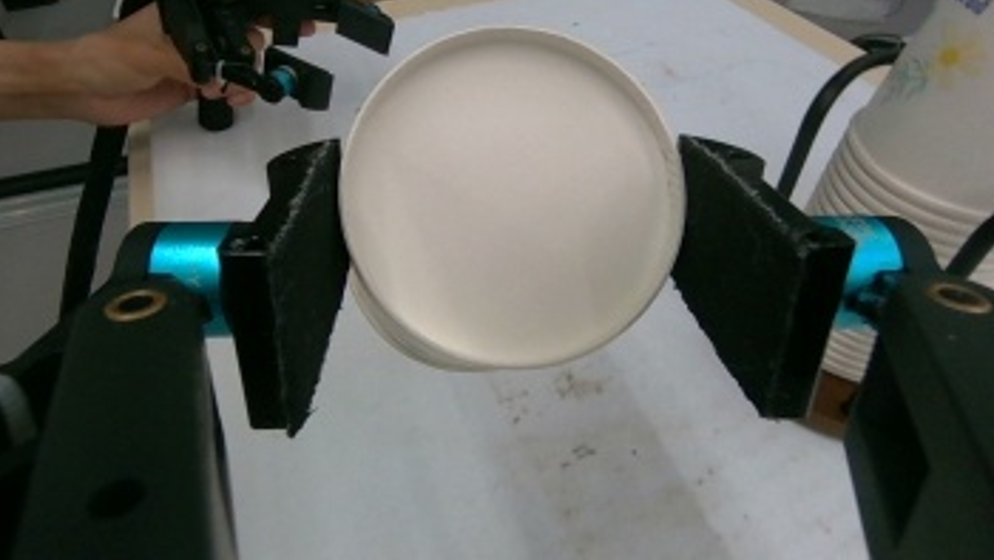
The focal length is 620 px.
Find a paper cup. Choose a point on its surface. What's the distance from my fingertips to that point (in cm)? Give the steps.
Where the fingertips would meet: at (508, 254), depth ~ 11.2 cm
Paper cup: at (512, 183), depth ~ 10.0 cm
Forward = object depth - fingertip depth = 10.0 - 11.2 = -1.2 cm
Right of the fingertips ~ 0.0 cm
Down from the fingertips ~ -1.2 cm
Total distance = sqrt(forward**2 + right**2 + down**2) = sqrt((-1.2)**2 + 0.0**2 + (-1.2)**2) = 1.7 cm
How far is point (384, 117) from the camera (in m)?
0.10
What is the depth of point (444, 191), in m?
0.10
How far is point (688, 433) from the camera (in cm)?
25.9
